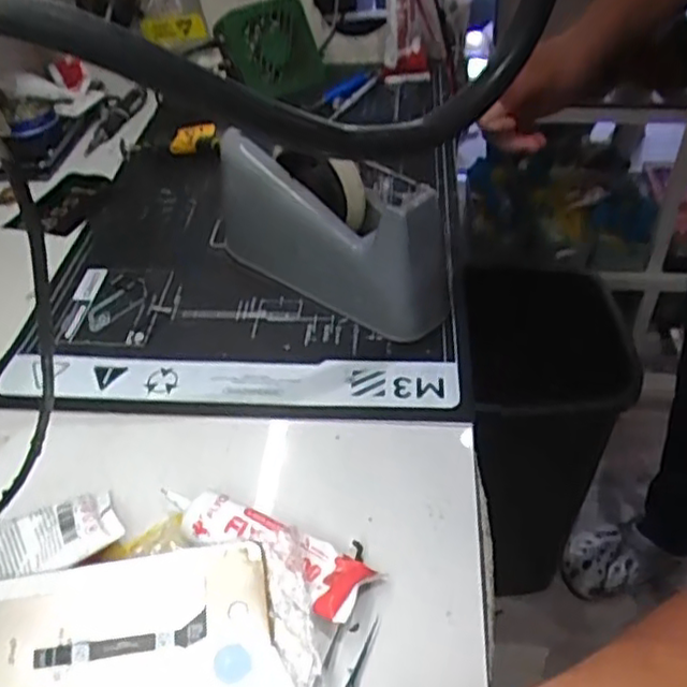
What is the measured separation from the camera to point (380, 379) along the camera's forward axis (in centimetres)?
50.3

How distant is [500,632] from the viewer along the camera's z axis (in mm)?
1119

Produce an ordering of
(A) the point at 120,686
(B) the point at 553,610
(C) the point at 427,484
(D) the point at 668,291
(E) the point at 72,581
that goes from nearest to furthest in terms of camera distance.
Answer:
1. (A) the point at 120,686
2. (E) the point at 72,581
3. (C) the point at 427,484
4. (B) the point at 553,610
5. (D) the point at 668,291

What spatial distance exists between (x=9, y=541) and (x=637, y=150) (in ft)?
5.482

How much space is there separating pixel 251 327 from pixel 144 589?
0.238 meters

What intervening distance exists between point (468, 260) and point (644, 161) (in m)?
0.864

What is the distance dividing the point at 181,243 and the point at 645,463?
109.6 centimetres

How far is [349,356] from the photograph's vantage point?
51.8 cm

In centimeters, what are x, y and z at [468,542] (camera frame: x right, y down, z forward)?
(7.2, 11.5, 41.6)

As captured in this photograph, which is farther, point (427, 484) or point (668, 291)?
point (668, 291)

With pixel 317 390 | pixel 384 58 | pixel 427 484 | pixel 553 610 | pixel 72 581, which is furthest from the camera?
pixel 553 610

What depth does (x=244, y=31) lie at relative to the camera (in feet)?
2.647

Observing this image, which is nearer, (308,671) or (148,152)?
(308,671)

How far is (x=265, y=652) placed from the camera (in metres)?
0.348

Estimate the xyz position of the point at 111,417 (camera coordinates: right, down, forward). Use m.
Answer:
(-0.159, 0.050, 0.493)

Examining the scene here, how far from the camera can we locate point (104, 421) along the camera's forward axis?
49.1 centimetres

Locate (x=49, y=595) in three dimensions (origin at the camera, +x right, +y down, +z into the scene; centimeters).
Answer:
(-14.9, 12.7, 36.6)

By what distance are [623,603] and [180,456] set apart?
92.7 cm

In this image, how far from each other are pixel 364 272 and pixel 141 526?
0.235 metres

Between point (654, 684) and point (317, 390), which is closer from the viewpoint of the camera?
point (654, 684)

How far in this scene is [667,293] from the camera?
55.94 inches

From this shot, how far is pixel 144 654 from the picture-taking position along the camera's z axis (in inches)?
13.62

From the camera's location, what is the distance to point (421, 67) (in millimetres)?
975
